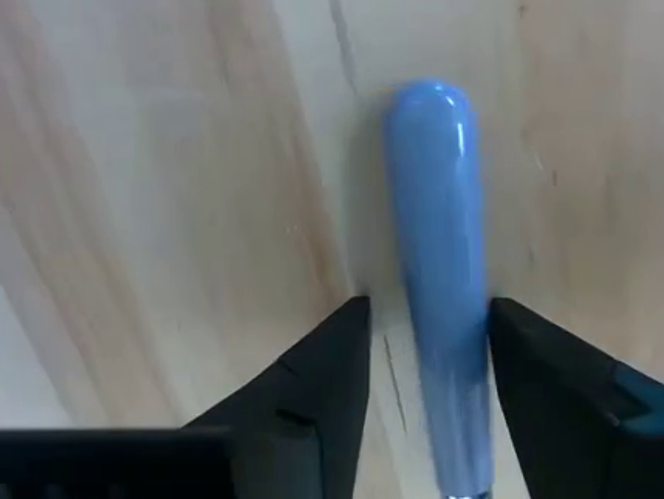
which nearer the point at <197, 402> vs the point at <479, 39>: point at <479, 39>
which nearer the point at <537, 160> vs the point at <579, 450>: point at <579, 450>
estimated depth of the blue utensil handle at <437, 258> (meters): 0.09
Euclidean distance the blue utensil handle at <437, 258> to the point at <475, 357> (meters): 0.02
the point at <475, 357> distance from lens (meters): 0.10
